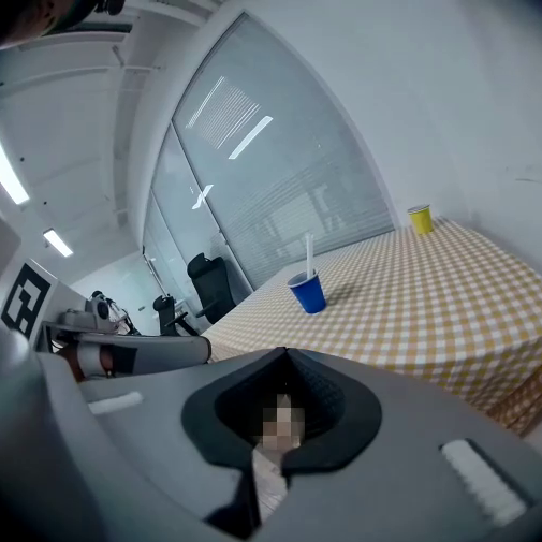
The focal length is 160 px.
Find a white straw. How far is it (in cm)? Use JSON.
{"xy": [307, 237], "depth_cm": 34.4}
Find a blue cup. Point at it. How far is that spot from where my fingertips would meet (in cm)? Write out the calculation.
Where the fingertips would meet: at (277, 347), depth ≈ 10.7 cm
Blue cup: at (307, 291), depth ≈ 30.6 cm
Forward = object depth - fingertip depth = 30.6 - 10.7 = 19.9 cm
Right of the fingertips ≈ 4.5 cm
Down from the fingertips ≈ -1.4 cm
Total distance = √(forward² + right² + down²) = √(19.9² + 4.5² + (-1.4)²) = 20.5 cm
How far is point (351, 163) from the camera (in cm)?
57.4
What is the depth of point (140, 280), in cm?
348.1
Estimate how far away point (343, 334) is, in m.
0.227
